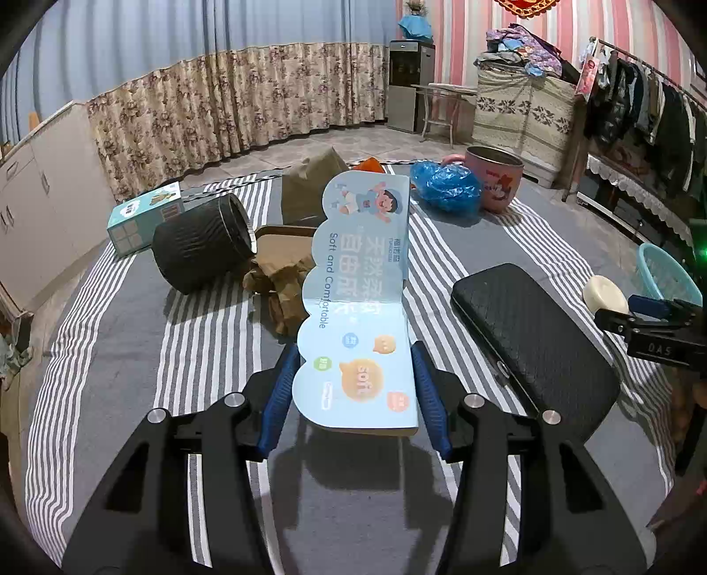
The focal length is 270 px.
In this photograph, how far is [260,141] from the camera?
2080mm

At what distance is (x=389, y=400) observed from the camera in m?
0.093

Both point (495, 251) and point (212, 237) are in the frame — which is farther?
point (495, 251)

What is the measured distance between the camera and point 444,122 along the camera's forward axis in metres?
2.191

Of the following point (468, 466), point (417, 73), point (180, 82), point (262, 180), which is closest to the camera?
point (468, 466)

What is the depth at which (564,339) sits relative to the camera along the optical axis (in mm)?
151

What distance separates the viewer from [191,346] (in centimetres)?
17.3

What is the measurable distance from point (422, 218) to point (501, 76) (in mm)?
2060

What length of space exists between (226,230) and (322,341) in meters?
0.118

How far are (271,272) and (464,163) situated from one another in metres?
0.267

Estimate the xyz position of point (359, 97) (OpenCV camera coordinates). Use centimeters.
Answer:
(6.1, -189.6, 235.0)

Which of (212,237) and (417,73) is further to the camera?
(417,73)

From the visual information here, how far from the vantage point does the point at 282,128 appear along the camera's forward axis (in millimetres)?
2137

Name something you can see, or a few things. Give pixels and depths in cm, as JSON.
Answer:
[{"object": "light-blue cardboard package", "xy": [358, 305], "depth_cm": 13.1}, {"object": "striped table", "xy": [212, 354], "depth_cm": 16.9}]

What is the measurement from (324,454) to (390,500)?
0.144 feet

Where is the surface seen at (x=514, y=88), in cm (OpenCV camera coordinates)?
(116.8, -139.5, 134.1)

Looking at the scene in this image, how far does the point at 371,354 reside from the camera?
0.110 meters

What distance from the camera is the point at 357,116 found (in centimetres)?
249.3
